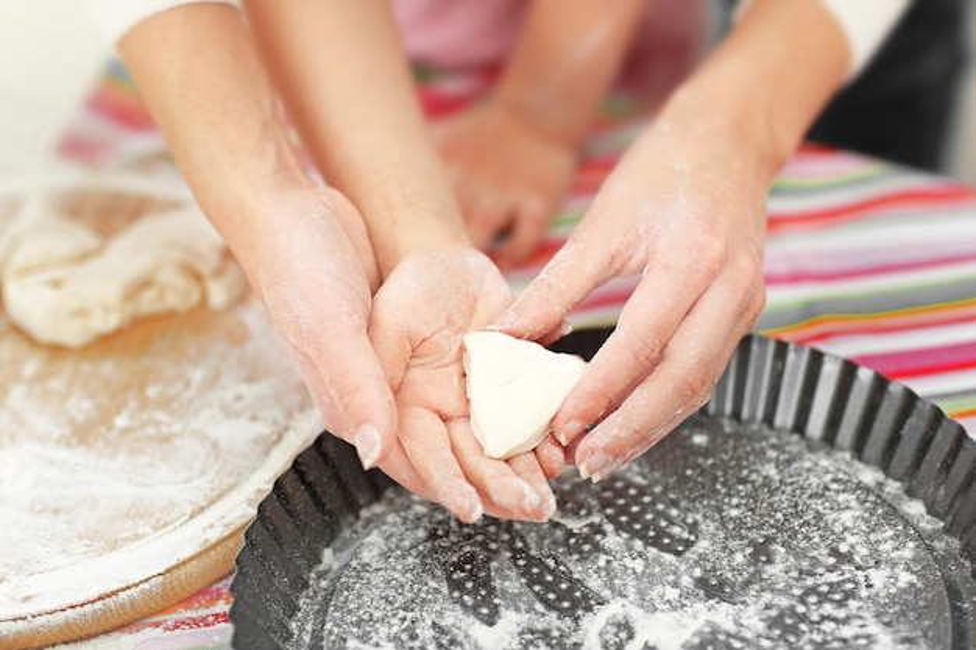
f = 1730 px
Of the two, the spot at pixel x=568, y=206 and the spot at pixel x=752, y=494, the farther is the spot at pixel x=568, y=206.
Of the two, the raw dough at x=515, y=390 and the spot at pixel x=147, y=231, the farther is the spot at pixel x=147, y=231.
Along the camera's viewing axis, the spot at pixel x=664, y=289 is 0.681 m out.
